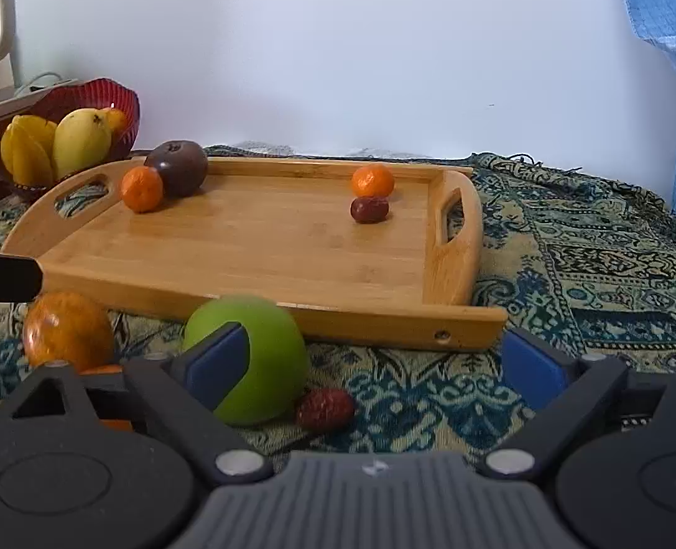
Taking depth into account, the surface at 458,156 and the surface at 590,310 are 417 millimeters apart.
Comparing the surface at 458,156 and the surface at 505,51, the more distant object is the surface at 458,156.
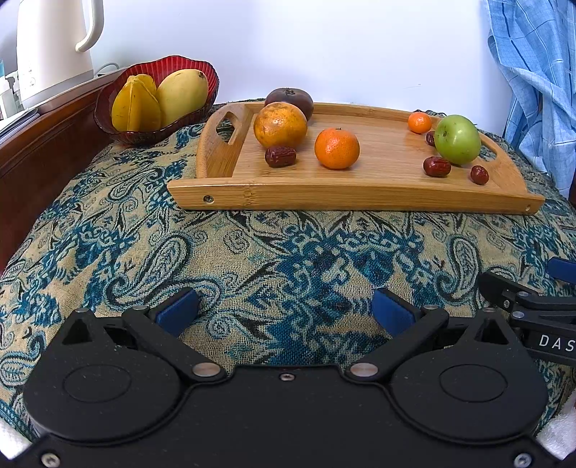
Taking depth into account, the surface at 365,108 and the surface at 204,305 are 376 millimeters apart.
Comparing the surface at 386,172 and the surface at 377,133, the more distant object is the surface at 377,133.
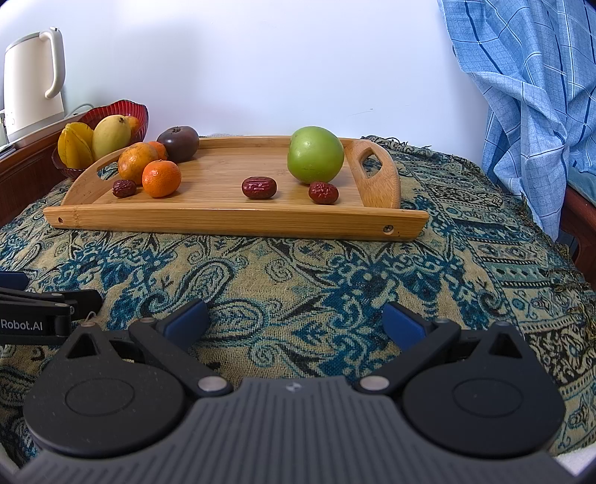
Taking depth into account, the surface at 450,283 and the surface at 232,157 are 313 millimeters apart.
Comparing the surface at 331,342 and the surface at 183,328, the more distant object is the surface at 331,342.
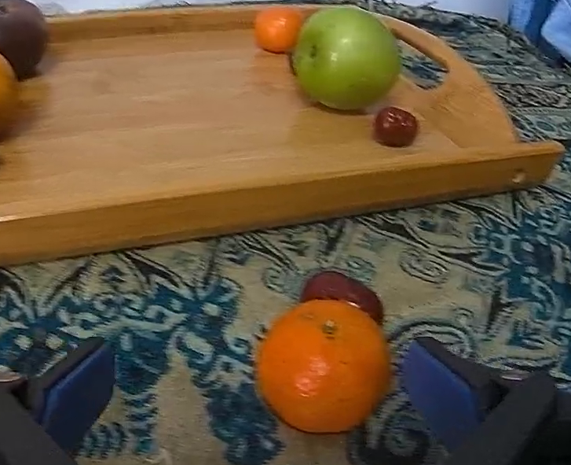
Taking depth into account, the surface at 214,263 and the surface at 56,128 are 129 millimeters apart.
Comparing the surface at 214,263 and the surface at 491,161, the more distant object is the surface at 491,161.
